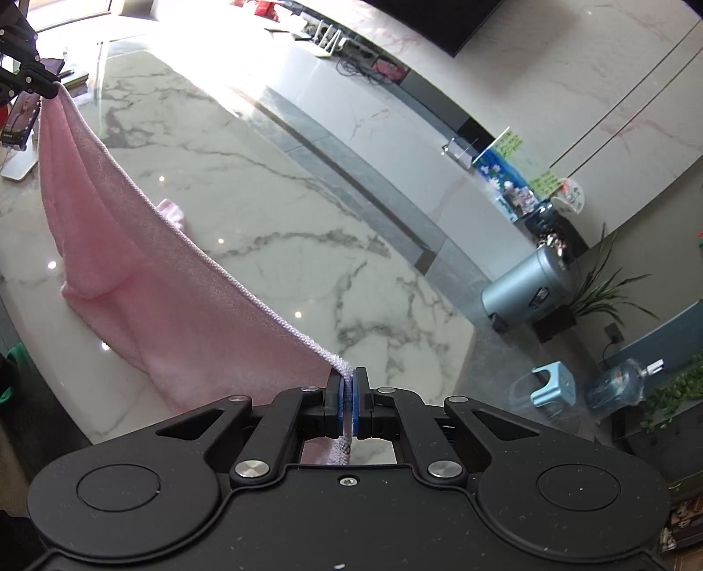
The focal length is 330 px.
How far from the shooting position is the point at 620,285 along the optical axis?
1232 millimetres

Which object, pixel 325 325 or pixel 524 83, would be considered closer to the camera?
pixel 325 325

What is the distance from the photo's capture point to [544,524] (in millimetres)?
36

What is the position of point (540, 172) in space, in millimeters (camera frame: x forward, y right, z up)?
(1344, 945, 614)

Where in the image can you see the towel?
[145, 281]

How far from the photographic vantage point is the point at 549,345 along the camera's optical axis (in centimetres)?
163.4

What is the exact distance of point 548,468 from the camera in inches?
1.99

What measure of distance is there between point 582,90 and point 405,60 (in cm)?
90.7

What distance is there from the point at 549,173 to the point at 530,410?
3.753ft

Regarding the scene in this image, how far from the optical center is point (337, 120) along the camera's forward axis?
4.894ft

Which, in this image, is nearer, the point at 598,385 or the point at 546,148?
the point at 546,148

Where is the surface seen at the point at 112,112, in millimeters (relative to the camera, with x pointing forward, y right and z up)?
(454, -481, 373)

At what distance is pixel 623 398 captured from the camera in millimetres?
1399

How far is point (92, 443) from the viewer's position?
246 millimetres

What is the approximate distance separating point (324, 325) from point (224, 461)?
408mm

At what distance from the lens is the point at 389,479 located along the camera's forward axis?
0.055 metres

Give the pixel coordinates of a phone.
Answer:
(20, 117)

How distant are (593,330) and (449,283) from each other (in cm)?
118.2

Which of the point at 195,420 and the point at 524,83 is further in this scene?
the point at 524,83
